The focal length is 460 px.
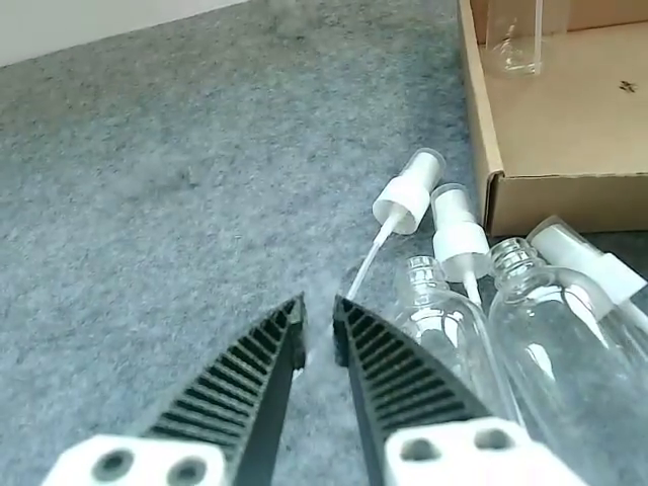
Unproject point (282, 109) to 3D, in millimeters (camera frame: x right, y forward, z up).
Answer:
(-26, 292, 84)

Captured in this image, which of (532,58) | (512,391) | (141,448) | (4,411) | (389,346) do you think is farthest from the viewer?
(532,58)

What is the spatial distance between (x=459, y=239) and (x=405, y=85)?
0.13 metres

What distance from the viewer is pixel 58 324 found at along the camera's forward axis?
23.0cm

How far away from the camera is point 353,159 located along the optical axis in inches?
10.01

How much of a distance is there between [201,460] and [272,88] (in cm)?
27.1

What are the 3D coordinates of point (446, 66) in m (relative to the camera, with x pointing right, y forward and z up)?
(0.076, 0.284, 0.109)

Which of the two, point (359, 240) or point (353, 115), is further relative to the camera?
point (353, 115)

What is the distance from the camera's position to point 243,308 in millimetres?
214

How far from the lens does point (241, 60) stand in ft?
1.10

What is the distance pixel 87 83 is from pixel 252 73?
14.0 centimetres

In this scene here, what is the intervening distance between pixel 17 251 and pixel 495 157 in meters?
0.26

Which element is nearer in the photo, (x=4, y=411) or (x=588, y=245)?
(x=588, y=245)

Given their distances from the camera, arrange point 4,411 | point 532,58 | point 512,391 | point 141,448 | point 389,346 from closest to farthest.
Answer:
point 141,448 → point 389,346 → point 512,391 → point 4,411 → point 532,58

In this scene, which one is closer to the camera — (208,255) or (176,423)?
(176,423)

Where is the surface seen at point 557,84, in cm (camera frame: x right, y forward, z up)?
(12.9, 25.3, 8.7)

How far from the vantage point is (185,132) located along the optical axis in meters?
0.30

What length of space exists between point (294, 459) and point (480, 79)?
0.18 metres

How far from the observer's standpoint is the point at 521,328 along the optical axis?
0.18 m

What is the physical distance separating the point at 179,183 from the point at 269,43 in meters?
0.14

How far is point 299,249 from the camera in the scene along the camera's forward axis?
0.23 meters

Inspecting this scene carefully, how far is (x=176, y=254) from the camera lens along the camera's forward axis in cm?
24.1

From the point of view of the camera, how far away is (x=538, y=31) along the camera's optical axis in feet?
0.89
